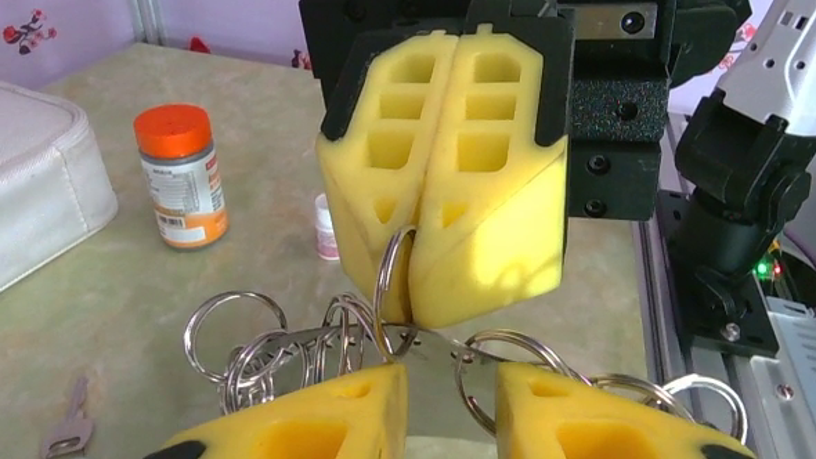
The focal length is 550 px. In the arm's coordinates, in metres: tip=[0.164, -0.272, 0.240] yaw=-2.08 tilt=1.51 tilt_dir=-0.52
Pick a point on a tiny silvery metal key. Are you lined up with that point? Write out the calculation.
Tiny silvery metal key: at (69, 437)
Where the gripper would land if lowered vertically: below the image
Error right in the image ~ -0.203 m
Error up in the image ~ 0.113 m
Image right, in the arm's axes = (cos(yaw), sin(yaw)) = (cos(-2.08), sin(-2.08)) = (-0.487, -0.873)
Image up, in the arm's axes = (-sin(yaw), cos(yaw)) = (0.873, -0.487)
Move = error right * image right + error up * image up = -0.203 * (-0.487, -0.873) + 0.113 * (0.873, -0.487) = (0.198, 0.122) m
Goal = tip + move = (0.164, -0.272) + (0.198, 0.122) = (0.362, -0.150) m
Length of the move = sqrt(0.198**2 + 0.122**2) = 0.233 m
Lined up (within 0.02 m)? 0.233 >= 0.02, so no
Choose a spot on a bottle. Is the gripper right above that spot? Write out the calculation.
Bottle: at (173, 133)
Where the gripper would land if lowered vertically: below the image
Error right in the image ~ -0.193 m
Error up in the image ~ 0.280 m
Image right, in the arm's axes = (cos(yaw), sin(yaw)) = (cos(-2.08), sin(-2.08)) = (-0.487, -0.873)
Image up, in the arm's axes = (-sin(yaw), cos(yaw)) = (0.873, -0.487)
Move = error right * image right + error up * image up = -0.193 * (-0.487, -0.873) + 0.280 * (0.873, -0.487) = (0.338, 0.032) m
Goal = tip + move = (0.164, -0.272) + (0.338, 0.032) = (0.502, -0.240) m
Length of the move = sqrt(0.338**2 + 0.032**2) = 0.340 m
Lined up (within 0.02 m)? 0.340 >= 0.02, so no
